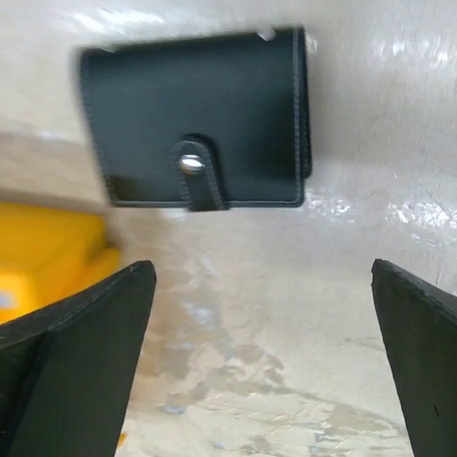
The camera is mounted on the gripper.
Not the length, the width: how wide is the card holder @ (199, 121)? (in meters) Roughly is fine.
0.10m

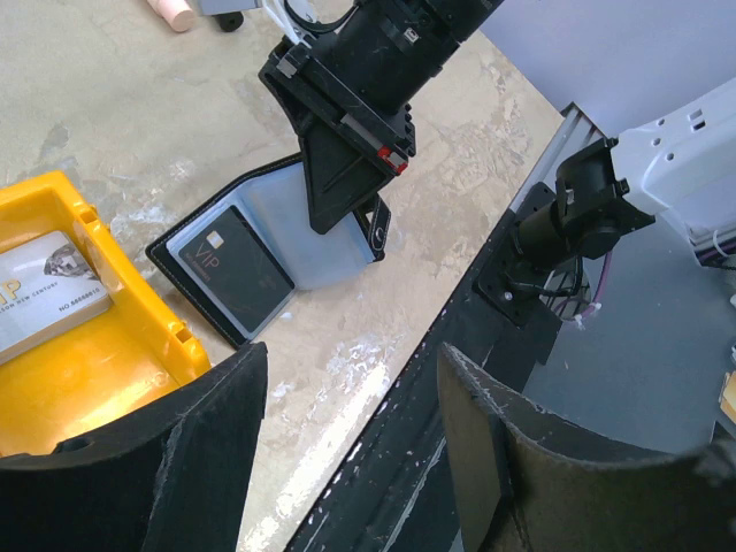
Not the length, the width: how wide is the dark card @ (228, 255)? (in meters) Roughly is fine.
0.05m

